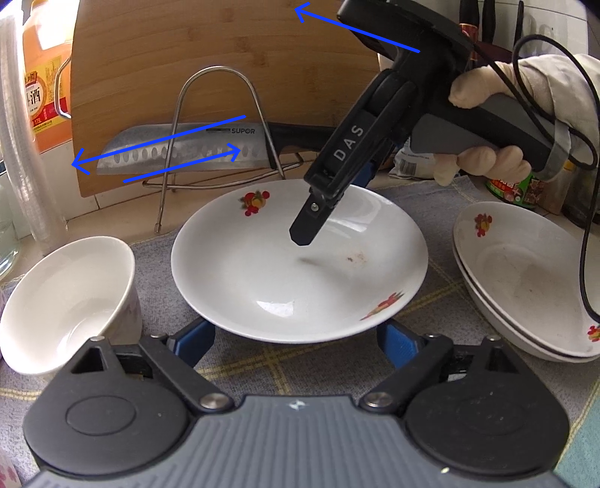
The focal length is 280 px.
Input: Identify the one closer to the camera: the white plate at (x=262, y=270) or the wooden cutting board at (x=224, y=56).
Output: The white plate.
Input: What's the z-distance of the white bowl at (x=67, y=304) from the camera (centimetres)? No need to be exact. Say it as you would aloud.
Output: Fifteen centimetres.
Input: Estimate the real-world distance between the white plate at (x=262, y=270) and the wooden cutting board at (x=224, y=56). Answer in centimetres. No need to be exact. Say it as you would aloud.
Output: Twenty-one centimetres.
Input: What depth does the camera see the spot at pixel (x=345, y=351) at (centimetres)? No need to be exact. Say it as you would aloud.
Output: Sixteen centimetres.
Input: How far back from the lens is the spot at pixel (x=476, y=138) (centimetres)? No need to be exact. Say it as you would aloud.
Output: Fifteen centimetres.
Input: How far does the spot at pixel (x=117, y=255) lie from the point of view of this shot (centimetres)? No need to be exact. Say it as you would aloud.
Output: Fifteen centimetres.
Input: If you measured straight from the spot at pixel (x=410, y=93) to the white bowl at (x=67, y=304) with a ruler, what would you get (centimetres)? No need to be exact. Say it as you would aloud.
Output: Twenty-six centimetres.
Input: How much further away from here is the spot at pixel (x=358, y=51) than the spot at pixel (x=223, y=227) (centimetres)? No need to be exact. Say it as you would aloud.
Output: Six centimetres.
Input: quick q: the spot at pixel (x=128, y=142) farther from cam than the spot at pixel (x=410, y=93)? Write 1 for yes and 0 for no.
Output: 1
